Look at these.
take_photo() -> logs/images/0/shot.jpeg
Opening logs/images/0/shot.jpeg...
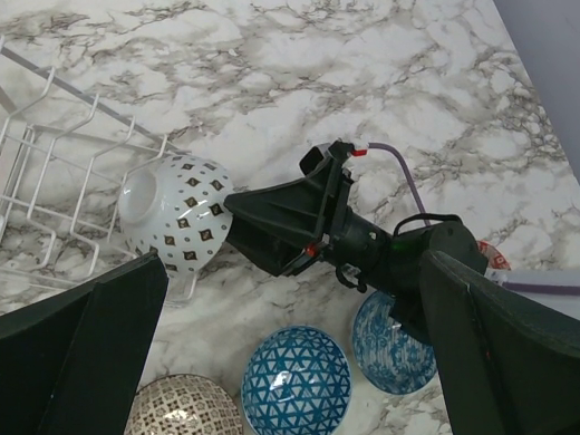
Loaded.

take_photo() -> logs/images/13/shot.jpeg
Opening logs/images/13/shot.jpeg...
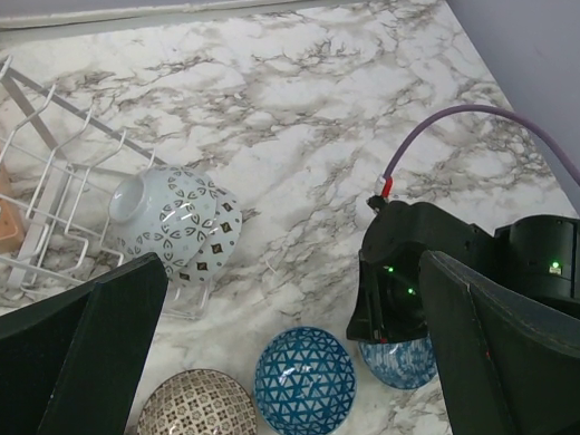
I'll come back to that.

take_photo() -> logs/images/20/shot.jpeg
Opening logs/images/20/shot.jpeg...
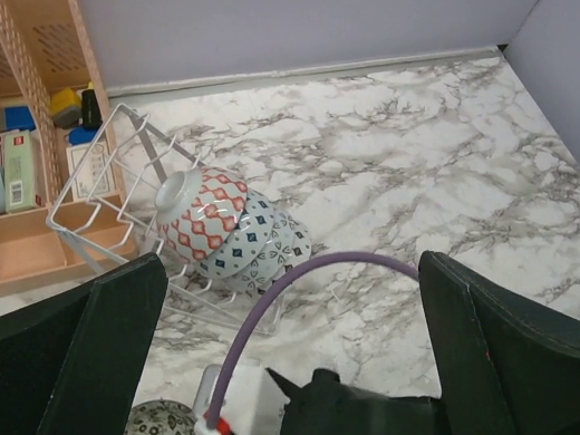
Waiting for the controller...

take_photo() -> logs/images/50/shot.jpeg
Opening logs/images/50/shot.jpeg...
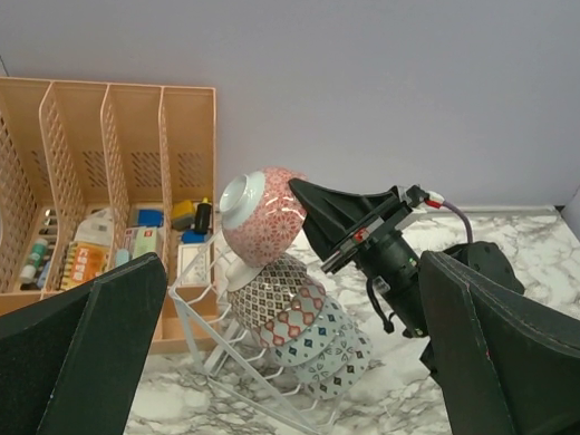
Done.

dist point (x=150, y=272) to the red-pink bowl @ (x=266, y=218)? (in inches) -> 11.5 in
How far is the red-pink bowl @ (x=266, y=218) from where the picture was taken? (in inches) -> 17.0 in
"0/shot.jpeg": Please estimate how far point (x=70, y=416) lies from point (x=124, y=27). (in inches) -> 20.6 in
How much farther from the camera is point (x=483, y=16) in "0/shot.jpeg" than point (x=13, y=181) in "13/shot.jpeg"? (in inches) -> 8.4 in
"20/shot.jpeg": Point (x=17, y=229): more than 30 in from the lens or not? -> no
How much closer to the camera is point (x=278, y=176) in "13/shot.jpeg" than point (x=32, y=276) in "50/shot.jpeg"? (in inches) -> 4.2 in
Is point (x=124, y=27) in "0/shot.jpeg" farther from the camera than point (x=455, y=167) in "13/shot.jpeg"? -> no
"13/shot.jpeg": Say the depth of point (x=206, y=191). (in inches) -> 16.6 in
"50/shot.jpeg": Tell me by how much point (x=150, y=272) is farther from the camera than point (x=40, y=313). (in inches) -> 1.8 in
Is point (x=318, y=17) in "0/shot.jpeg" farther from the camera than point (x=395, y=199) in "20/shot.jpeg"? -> no
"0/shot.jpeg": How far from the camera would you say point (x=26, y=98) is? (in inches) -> 18.5 in
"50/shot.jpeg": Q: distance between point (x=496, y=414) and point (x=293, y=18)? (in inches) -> 26.2 in
